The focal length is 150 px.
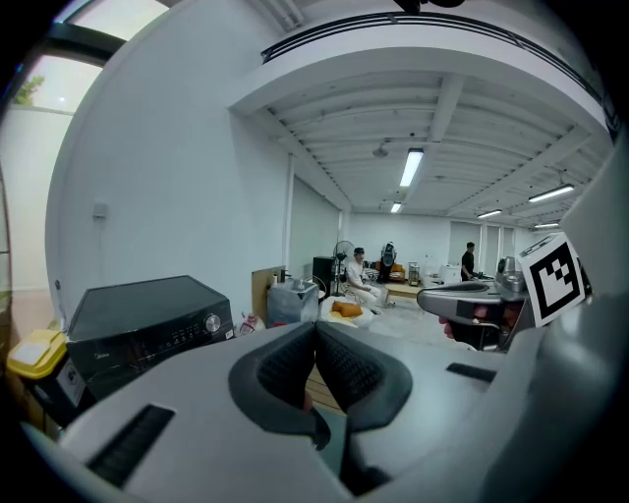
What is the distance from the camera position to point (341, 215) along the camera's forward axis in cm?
561.8

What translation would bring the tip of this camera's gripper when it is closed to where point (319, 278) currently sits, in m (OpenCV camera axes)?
(0.137, 0.593, 3.026)

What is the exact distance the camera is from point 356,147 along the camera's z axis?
2.143 meters

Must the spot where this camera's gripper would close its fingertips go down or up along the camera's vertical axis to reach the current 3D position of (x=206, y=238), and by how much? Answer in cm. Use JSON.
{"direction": "up", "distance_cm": 14.3}

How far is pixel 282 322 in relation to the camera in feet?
5.866

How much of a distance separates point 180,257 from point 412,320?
3.767 m

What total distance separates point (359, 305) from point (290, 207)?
209.2 centimetres

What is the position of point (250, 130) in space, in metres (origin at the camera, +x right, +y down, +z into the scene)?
(-0.725, -1.366, 1.372)

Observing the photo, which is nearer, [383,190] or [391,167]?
[391,167]

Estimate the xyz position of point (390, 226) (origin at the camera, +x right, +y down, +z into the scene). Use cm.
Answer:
(310.6, -88.1, 553.7)

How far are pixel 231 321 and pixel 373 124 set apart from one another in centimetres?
249.9

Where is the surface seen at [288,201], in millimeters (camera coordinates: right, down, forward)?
(-377, -712, 2200)

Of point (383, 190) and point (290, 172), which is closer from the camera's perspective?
point (290, 172)

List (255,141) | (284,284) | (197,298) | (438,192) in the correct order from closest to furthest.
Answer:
(197,298), (255,141), (284,284), (438,192)

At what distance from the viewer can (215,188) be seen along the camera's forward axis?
1.167m

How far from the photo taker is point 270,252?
1.968 meters

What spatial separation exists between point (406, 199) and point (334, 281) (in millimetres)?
3123

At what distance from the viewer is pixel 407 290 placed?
3.100m

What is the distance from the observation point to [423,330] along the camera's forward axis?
7.144 feet

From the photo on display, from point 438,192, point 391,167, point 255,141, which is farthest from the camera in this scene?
point 438,192

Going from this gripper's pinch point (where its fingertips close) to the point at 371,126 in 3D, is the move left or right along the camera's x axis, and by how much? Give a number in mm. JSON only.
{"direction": "right", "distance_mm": 773}

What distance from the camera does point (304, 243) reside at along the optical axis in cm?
316.4

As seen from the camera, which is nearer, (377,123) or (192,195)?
(192,195)

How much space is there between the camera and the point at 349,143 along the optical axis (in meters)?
2.060

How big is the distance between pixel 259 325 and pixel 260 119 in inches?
87.03

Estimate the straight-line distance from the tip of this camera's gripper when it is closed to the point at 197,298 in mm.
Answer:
679

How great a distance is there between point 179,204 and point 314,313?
6.648ft
